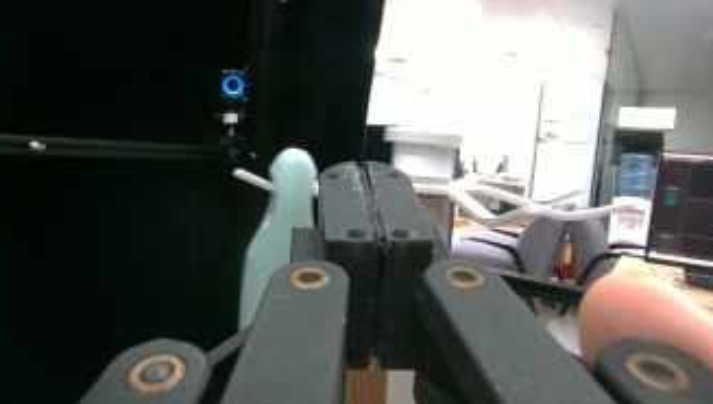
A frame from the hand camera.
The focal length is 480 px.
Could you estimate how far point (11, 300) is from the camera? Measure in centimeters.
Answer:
97.8
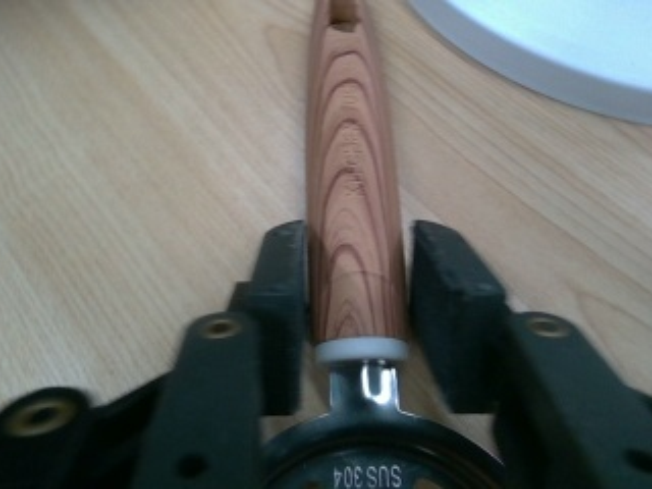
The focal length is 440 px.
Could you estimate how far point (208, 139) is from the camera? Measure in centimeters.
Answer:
13.6
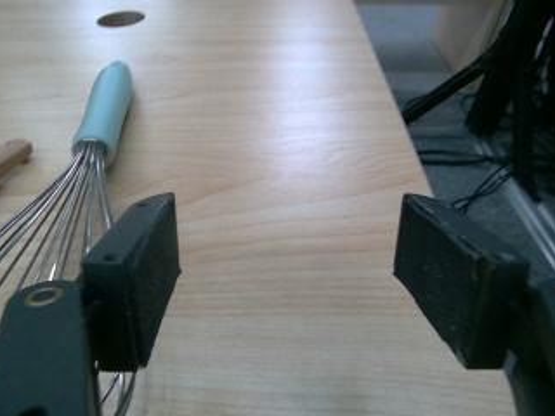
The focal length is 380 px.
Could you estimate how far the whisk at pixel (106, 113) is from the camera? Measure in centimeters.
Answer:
21.3
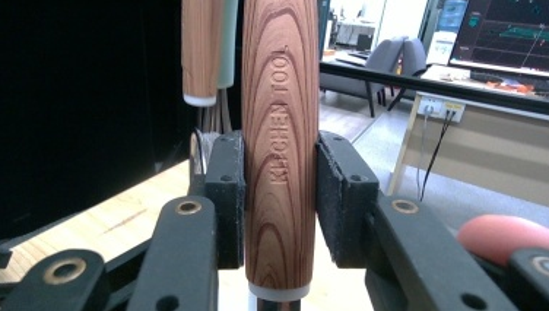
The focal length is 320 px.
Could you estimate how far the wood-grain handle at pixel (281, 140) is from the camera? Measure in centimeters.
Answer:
9.6
